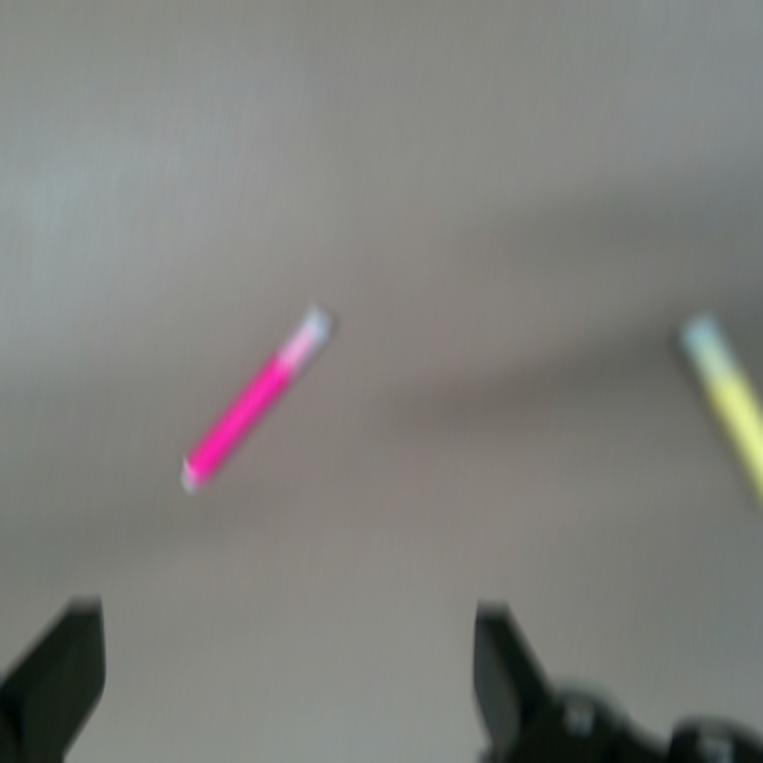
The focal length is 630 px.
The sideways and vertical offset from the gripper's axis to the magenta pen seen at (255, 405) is 3.6 centimetres to the left and 2.8 centimetres up.
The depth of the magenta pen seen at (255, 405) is 37.8 centimetres.
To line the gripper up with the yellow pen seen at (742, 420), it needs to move 24.4 centimetres to the right.
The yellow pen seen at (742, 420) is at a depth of 35.7 centimetres.
